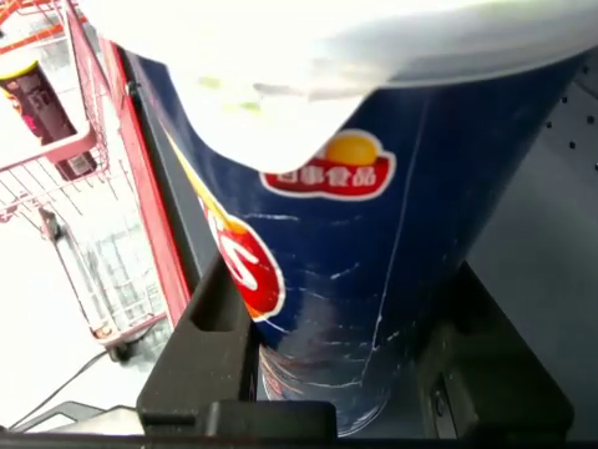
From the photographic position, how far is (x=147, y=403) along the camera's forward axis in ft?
0.24

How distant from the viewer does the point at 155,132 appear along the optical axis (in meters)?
0.34

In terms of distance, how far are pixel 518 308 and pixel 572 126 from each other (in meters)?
0.15

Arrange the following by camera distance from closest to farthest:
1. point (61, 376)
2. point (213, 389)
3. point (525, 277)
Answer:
point (213, 389)
point (525, 277)
point (61, 376)

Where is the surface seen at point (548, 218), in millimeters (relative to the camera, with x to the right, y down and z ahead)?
(170, -4, 281)

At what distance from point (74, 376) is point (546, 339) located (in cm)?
118.9

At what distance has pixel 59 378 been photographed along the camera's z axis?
1106 mm

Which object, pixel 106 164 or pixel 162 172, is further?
pixel 106 164

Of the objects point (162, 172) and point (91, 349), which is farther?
point (91, 349)

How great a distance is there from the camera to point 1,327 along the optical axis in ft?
3.96

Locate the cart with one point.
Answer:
(11, 213)

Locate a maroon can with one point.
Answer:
[30, 91]

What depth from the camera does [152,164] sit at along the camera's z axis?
33.3 cm

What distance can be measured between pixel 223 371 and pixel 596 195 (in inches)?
12.46

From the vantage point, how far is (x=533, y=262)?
261 millimetres

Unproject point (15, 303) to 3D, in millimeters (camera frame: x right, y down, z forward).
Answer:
(-855, 239, 1241)

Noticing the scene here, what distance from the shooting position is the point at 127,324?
113.1 cm

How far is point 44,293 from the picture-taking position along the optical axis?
1.25 metres

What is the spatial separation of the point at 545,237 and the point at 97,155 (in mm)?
686
